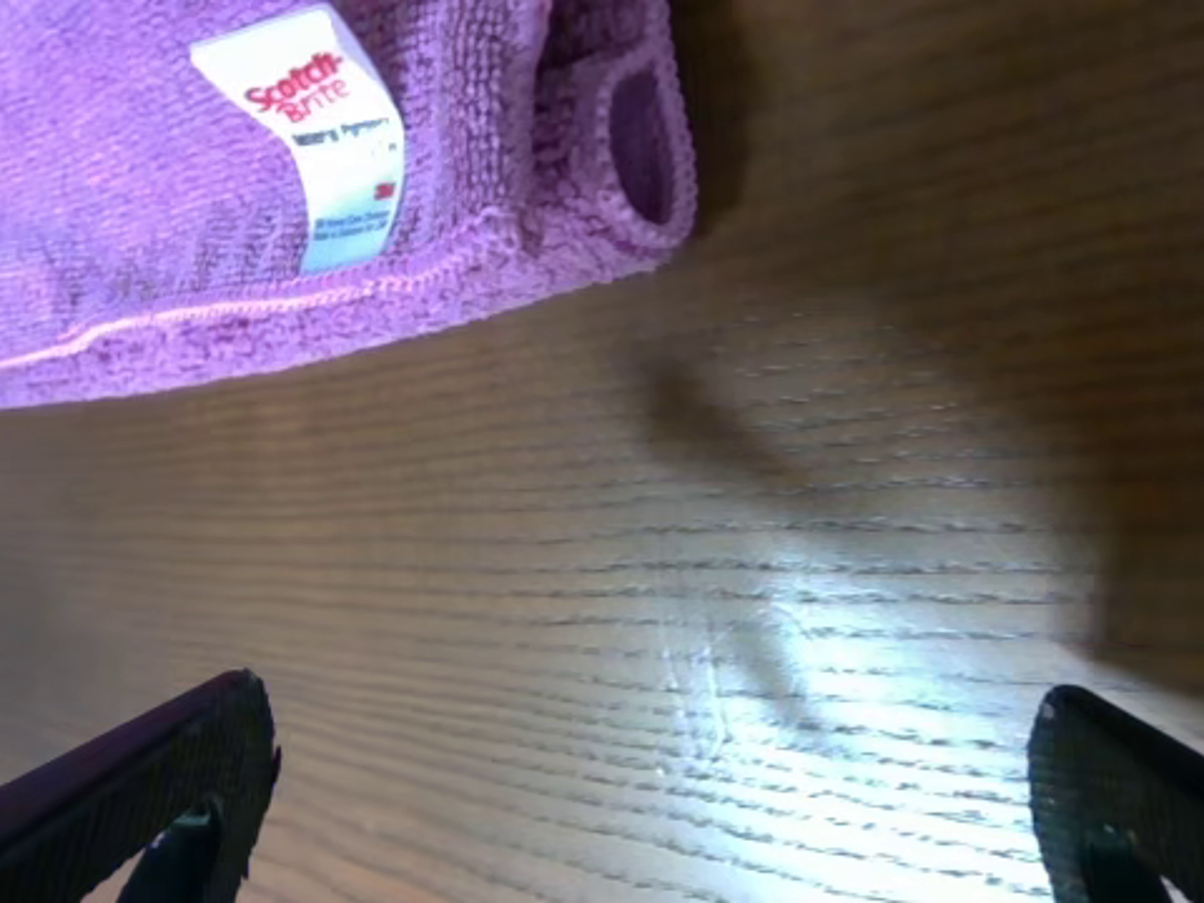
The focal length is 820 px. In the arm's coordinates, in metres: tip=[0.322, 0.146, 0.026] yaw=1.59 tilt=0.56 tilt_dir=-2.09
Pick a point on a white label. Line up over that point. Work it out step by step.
White label: pixel (292, 71)
Going straight down, the gripper lands at: (762, 636)
Error right in the image ≈ -0.059 m
Error up in the image ≈ 0.083 m
Image right, in the arm's axes = (cos(yaw), sin(yaw)) = (cos(1.59), sin(1.59)) = (-0.019, 1.000)
Image up, in the arm's axes = (-sin(yaw), cos(yaw)) = (-1.000, -0.019)
Move = error right × image right + error up × image up = -0.059 × (-0.019, 1.000) + 0.083 × (-1.000, -0.019) = (-0.082, -0.061) m
New position = tip + move = (0.322, 0.146) + (-0.082, -0.061) = (0.240, 0.085) m
Length of the move = √((-0.082)² + (-0.061)²) = 0.102 m
Lined up before moving (within 0.02 m)? 0.102 ≥ 0.02, so no
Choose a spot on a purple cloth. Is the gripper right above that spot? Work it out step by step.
Purple cloth: pixel (81, 209)
Going straight down, the gripper lands at: (762, 636)
Error right in the image ≈ -0.143 m
Error up in the image ≈ 0.072 m
Image right, in the arm's axes = (cos(yaw), sin(yaw)) = (cos(1.59), sin(1.59)) = (-0.019, 1.000)
Image up, in the arm's axes = (-sin(yaw), cos(yaw)) = (-1.000, -0.019)
Move = error right × image right + error up × image up = -0.143 × (-0.019, 1.000) + 0.072 × (-1.000, -0.019) = (-0.069, -0.144) m
New position = tip + move = (0.322, 0.146) + (-0.069, -0.144) = (0.253, 0.002) m
Length of the move = √((-0.069)² + (-0.144)²) = 0.160 m
Lined up (within 0.02 m)? 0.160 ≥ 0.02, so no
